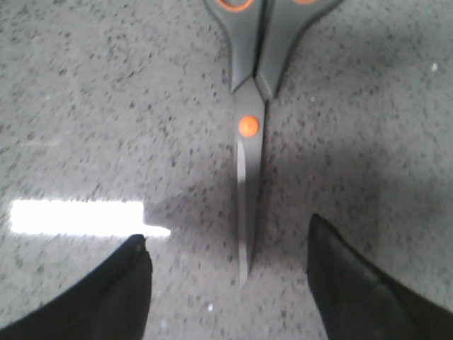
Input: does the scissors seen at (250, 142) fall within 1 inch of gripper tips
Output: No
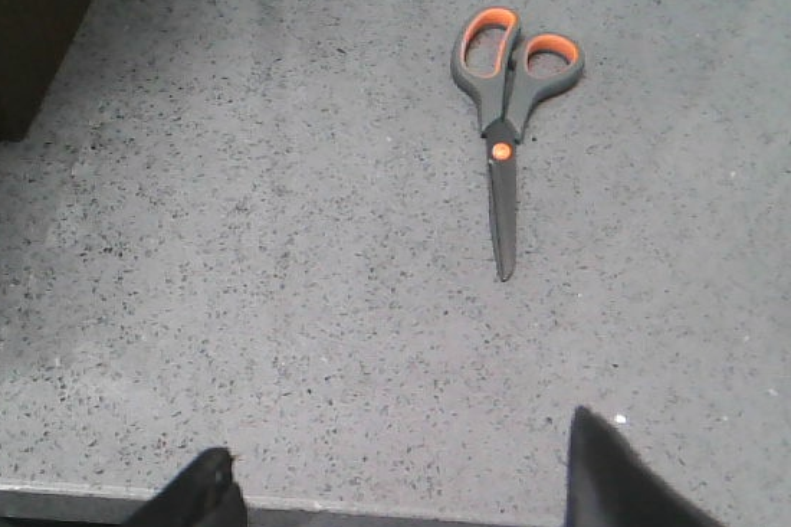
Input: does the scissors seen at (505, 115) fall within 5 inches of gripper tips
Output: No
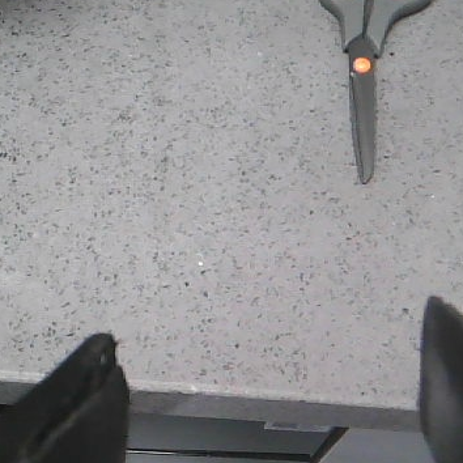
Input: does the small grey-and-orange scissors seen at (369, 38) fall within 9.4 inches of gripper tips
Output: No
